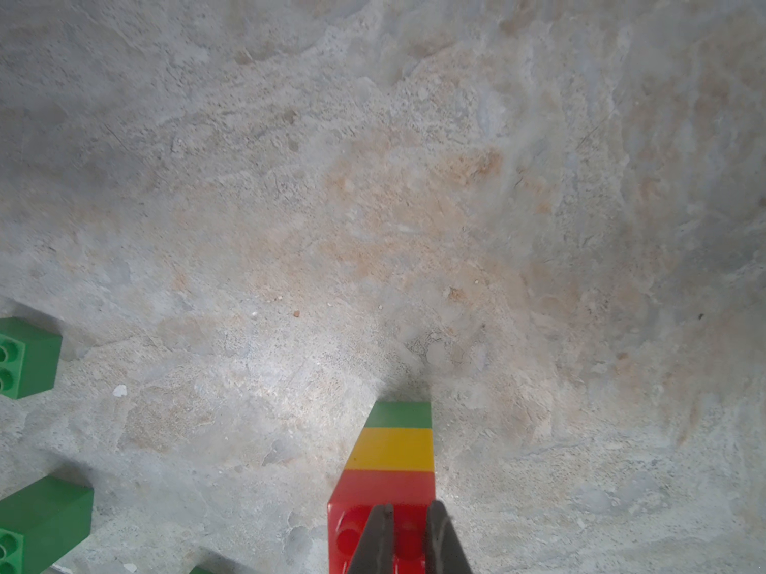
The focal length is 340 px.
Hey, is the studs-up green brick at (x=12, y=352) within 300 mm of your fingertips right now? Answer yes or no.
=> yes
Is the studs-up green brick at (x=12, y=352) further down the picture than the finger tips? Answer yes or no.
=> no
